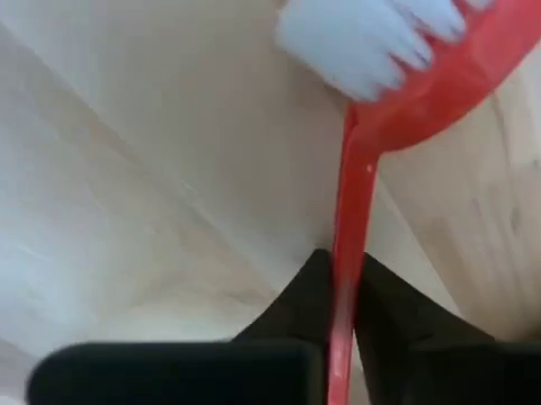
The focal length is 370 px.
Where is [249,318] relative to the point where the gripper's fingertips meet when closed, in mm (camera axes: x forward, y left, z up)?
(16, 28, -20)

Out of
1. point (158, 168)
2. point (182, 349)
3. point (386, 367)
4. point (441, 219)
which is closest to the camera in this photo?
point (182, 349)

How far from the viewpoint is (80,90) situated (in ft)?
0.262

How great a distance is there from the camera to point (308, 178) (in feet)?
0.323

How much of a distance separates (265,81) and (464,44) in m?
0.043

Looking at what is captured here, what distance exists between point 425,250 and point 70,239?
0.345 ft

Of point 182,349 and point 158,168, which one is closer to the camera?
point 182,349

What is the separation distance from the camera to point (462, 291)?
5.21 inches

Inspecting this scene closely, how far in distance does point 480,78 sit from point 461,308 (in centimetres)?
9.6

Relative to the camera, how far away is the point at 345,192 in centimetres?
9.2

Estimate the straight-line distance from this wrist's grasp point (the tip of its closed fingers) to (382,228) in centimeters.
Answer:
1.8

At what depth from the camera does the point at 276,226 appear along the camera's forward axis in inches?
4.14

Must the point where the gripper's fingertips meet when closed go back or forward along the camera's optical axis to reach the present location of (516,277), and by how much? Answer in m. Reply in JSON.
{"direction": "forward", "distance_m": 0.023}

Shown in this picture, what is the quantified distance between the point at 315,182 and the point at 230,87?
3.4cm

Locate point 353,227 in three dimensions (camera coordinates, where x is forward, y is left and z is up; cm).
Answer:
(9.2, -2.1, -0.6)

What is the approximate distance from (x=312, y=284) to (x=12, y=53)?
0.075 metres

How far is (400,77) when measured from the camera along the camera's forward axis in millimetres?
76

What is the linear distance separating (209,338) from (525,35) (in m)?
0.123

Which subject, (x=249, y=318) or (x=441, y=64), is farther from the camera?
(x=249, y=318)

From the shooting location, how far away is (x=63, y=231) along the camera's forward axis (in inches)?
3.79

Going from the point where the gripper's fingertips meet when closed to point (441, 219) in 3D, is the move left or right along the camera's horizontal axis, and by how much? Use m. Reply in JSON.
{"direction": "right", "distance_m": 0.034}

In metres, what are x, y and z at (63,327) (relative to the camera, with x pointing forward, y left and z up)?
(0.113, 0.060, -0.037)

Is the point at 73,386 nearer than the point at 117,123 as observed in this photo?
Yes

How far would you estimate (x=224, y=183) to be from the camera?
0.315 feet

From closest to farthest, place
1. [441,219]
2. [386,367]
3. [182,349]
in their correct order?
[182,349]
[386,367]
[441,219]

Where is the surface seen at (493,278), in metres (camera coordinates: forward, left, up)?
(0.130, -0.083, -0.029)

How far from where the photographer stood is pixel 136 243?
0.101 metres
